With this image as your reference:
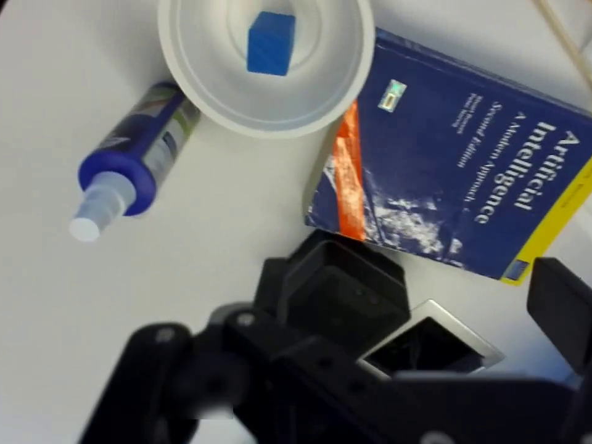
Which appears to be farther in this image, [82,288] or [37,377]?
[37,377]

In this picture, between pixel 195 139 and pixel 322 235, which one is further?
pixel 322 235

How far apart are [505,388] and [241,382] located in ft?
0.198

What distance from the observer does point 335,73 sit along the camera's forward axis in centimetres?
37.4

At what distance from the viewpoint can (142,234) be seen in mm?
525

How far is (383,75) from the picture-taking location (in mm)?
366

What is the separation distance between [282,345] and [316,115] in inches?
11.67

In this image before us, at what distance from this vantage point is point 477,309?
56.1cm

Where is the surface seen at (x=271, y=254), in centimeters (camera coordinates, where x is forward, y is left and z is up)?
(53.0, 2.8, -3.8)

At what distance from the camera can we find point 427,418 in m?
0.073

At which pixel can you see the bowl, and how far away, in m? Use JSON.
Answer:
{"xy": [324, 68], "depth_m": 0.388}

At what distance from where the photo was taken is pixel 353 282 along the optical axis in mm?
455

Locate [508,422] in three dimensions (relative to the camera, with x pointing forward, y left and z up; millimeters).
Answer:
(82, -39, -37)

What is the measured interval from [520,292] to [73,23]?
1.799 feet

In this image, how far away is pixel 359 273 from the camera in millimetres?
463

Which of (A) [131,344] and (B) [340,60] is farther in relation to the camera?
(B) [340,60]

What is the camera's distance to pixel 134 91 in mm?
427

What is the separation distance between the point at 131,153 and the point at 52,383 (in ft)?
1.863
